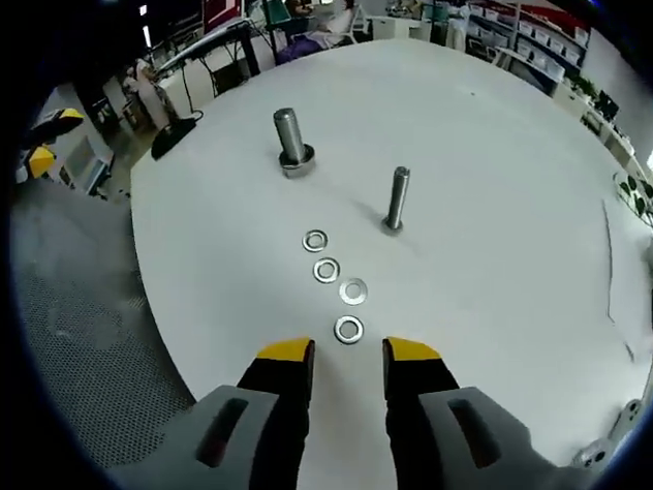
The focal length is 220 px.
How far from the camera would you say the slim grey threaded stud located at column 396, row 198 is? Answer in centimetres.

Around 13.1 centimetres.

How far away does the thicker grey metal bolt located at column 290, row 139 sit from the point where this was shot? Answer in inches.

About 6.7 inches from the camera.

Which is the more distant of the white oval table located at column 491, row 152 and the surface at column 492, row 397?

the white oval table located at column 491, row 152

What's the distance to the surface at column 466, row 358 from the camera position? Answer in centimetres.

11.1 centimetres from the camera.

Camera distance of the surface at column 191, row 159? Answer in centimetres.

Roughly 26.8 centimetres.

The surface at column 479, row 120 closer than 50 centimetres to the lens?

Yes.

